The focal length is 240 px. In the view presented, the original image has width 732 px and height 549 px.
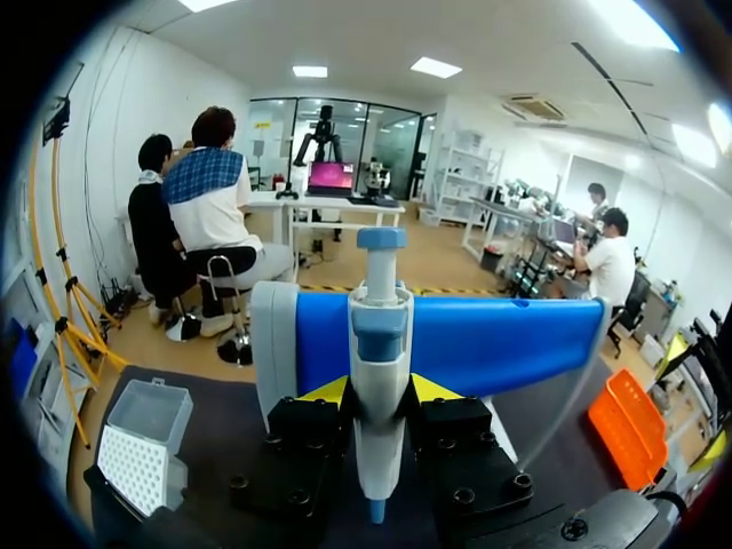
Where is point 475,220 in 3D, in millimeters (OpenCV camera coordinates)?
(1973, -1321, 4492)

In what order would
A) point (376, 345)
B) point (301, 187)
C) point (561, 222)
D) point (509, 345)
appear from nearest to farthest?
point (376, 345) → point (509, 345) → point (301, 187) → point (561, 222)

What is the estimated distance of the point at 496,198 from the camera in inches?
168.76

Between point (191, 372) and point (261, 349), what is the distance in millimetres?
1465

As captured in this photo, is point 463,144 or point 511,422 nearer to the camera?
point 511,422

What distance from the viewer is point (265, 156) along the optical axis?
14.530 feet

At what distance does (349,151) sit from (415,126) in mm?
1685

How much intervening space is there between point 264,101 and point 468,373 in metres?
6.032

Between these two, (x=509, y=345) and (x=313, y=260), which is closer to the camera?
(x=509, y=345)

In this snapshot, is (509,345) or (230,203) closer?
(509,345)

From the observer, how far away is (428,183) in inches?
175.66

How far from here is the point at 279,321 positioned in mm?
97

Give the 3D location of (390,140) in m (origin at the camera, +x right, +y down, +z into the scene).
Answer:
(0.311, -3.365, 4.886)

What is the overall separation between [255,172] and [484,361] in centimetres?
445.5

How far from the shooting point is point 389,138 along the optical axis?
15.960ft

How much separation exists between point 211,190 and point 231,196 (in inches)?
3.64

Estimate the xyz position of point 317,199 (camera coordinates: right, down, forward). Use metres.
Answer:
(-0.403, -0.583, 1.536)

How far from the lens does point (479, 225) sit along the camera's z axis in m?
4.566

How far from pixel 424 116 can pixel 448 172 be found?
1.880m

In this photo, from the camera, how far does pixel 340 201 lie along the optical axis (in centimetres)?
153.7

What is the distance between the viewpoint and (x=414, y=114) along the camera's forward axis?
458.6 cm

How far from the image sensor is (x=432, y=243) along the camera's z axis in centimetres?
332.8

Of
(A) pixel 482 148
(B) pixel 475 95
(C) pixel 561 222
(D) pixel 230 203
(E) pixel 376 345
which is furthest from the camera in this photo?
(A) pixel 482 148
